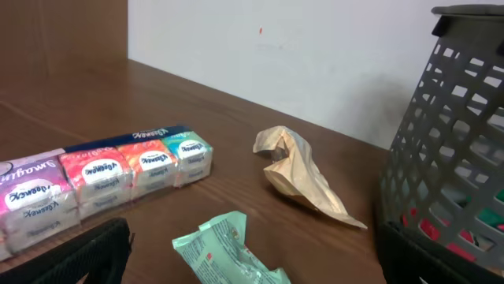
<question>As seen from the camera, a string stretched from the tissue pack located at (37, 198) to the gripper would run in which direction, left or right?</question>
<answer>right</answer>
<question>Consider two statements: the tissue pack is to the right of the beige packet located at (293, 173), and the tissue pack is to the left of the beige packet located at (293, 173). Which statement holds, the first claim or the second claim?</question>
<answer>the second claim</answer>
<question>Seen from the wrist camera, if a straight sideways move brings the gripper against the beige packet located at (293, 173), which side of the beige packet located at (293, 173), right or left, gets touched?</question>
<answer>left</answer>
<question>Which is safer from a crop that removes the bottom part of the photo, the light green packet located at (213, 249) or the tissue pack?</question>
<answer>the tissue pack</answer>
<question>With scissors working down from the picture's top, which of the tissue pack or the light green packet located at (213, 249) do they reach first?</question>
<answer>the tissue pack</answer>
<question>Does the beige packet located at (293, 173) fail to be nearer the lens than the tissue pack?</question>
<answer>yes</answer>
